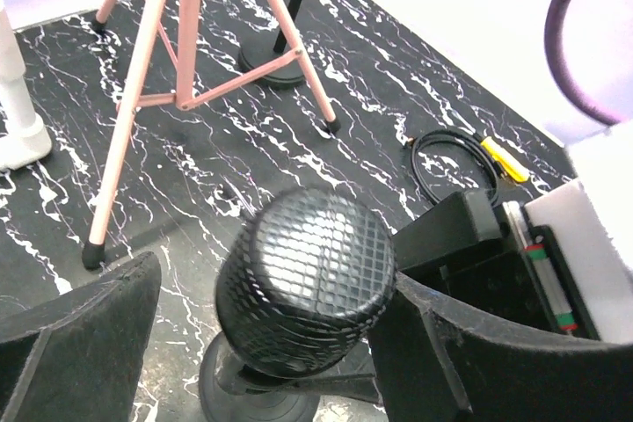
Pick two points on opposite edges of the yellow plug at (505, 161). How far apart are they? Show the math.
Physical size ≈ 8.6 cm
Opposite edges: (482, 141), (527, 180)
Apparent size = √((527 − 482)² + (180 − 141)²) = 60 px
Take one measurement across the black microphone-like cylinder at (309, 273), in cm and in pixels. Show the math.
Physical size ≈ 5.3 cm
Opposite edges: (243, 361), (362, 204)
Apparent size = √((362 − 243)² + (361 − 204)²) = 197 px
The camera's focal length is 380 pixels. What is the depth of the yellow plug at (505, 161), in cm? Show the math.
Distance from the camera = focal length × physical size / apparent size = 380 × 8.6 / 60 = 54.5 cm
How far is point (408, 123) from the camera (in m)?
0.576
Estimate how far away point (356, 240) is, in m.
0.095
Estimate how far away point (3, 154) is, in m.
0.383
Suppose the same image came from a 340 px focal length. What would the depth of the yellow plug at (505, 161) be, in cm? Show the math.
Distance from the camera = focal length × physical size / apparent size = 340 × 8.6 / 60 = 48.7 cm
